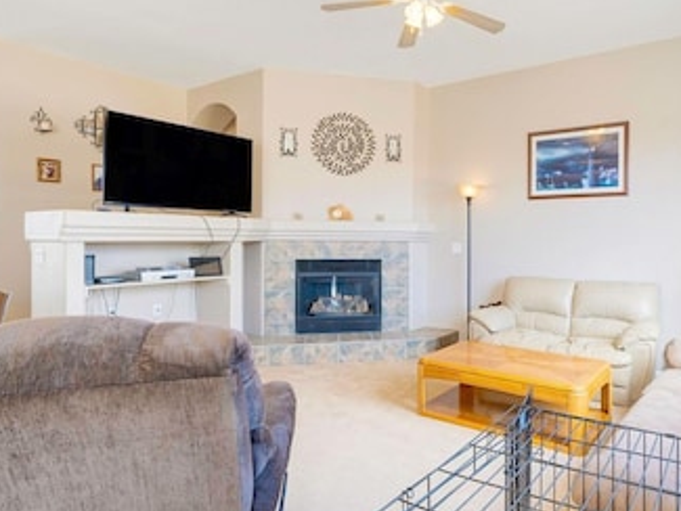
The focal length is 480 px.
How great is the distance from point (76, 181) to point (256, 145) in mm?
1591

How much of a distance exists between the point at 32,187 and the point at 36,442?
423 cm

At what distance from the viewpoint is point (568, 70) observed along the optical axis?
12.7 feet

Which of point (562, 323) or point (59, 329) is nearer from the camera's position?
point (59, 329)

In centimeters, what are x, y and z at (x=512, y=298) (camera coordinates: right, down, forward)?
(157, 38, 408)

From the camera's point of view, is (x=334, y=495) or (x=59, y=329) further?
(x=334, y=495)

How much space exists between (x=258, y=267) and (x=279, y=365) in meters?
0.96

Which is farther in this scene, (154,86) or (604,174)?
(154,86)

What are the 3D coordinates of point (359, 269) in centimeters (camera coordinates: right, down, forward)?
(27, 13, 492)

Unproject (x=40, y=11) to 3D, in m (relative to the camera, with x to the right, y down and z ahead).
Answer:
(-2.00, -1.74, 3.98)

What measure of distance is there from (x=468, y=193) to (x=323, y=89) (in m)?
1.76

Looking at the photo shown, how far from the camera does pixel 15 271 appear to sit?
4748mm

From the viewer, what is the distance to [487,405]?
124 inches

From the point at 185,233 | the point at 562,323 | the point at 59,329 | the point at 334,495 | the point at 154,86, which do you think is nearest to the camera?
the point at 59,329

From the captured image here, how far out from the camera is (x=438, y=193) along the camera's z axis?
16.2 ft

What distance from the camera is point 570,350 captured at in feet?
10.5

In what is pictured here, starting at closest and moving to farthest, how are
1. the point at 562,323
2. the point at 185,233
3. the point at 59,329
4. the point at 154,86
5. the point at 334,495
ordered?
1. the point at 59,329
2. the point at 334,495
3. the point at 562,323
4. the point at 185,233
5. the point at 154,86

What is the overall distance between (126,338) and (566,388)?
203 centimetres

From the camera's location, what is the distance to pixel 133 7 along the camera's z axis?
3.76m

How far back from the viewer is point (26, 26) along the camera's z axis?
14.1 ft

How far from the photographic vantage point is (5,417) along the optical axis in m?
1.16

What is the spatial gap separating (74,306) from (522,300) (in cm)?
330

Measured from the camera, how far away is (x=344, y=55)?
14.2ft
